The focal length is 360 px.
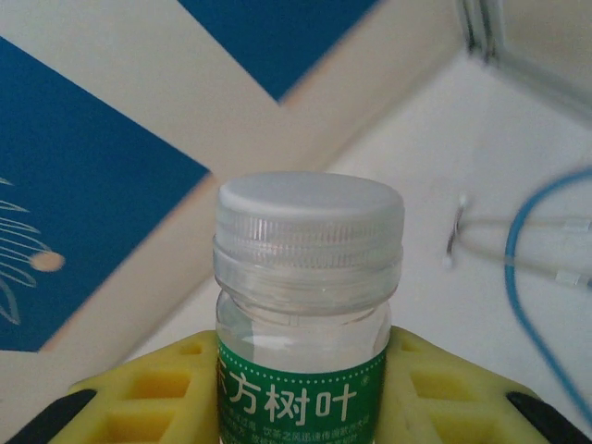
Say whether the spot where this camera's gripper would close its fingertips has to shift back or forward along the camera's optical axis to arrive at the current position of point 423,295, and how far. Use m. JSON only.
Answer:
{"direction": "forward", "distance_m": 0.312}

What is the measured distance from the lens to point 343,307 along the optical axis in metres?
0.065

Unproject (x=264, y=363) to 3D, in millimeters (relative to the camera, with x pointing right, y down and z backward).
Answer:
(-6, 26, -66)

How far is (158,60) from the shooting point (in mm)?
365

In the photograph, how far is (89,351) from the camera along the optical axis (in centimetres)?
62.8

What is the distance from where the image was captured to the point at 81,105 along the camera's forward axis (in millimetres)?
362

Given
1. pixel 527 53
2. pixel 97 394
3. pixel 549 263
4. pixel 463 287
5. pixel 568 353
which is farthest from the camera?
pixel 527 53

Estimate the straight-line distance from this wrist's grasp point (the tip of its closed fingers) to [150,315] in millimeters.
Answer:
610

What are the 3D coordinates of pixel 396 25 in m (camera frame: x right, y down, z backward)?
(0.129, -0.249, -0.456)

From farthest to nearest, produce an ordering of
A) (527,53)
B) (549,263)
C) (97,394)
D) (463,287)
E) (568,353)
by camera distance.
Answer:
(527,53) → (463,287) → (549,263) → (568,353) → (97,394)

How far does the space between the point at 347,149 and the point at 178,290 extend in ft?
1.205

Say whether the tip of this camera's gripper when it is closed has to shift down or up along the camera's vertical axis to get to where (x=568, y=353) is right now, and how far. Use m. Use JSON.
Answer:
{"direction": "down", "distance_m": 0.083}

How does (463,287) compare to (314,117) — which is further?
(314,117)

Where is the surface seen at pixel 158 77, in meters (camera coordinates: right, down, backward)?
(-0.141, -0.151, -0.376)

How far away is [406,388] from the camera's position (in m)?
0.065

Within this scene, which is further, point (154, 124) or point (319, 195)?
point (154, 124)

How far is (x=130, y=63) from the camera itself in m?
0.356

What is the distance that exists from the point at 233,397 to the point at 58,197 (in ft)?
1.435

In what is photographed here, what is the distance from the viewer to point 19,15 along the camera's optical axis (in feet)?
0.974

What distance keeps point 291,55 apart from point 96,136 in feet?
0.776

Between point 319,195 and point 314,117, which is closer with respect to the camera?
point 319,195

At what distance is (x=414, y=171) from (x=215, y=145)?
0.257 meters

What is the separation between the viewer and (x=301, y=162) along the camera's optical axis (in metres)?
0.544

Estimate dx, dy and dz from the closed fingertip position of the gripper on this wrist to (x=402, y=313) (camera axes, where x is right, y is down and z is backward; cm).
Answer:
(12.2, 6.9, -31.7)

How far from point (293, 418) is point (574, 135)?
17.63 inches

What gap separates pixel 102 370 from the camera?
67.9 centimetres
